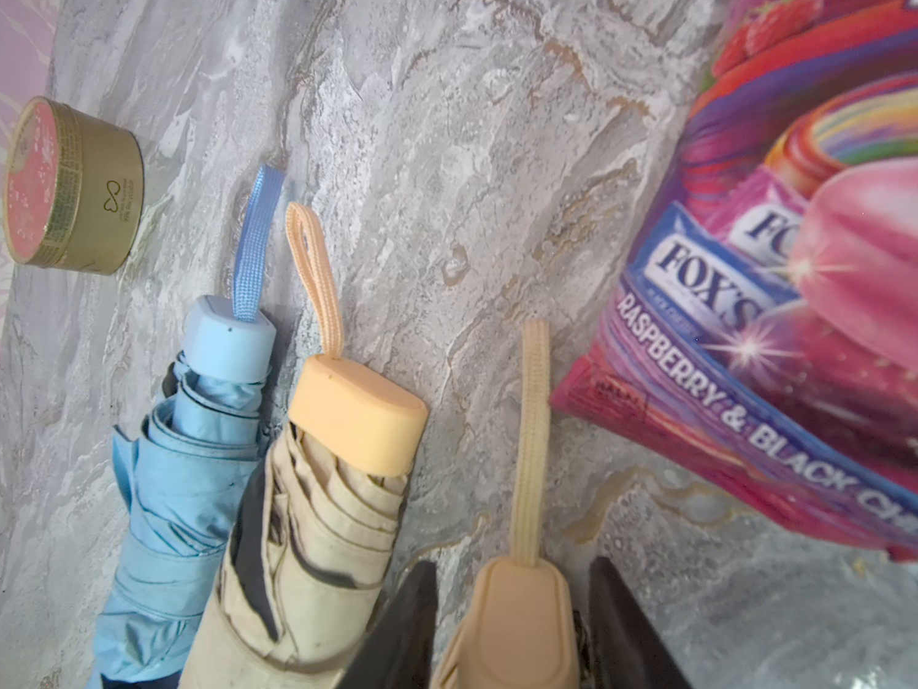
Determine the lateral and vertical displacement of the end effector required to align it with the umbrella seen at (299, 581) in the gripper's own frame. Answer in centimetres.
left: 6.6 centimetres; down: 3.2 centimetres
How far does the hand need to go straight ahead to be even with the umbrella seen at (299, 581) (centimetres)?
2.3 centimetres
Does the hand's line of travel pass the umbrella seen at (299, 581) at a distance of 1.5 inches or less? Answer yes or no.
no
